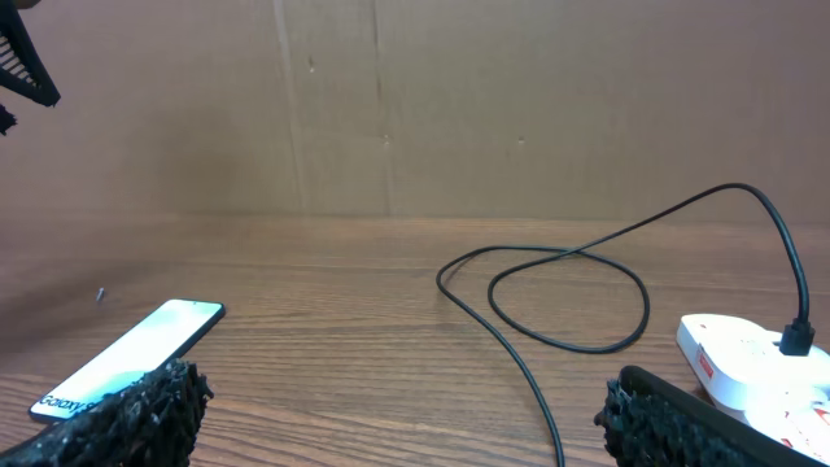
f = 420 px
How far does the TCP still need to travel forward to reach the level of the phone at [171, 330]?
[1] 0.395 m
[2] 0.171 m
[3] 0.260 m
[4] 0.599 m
3
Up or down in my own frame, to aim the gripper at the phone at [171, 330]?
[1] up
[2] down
2
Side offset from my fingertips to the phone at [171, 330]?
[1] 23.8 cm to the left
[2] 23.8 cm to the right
1
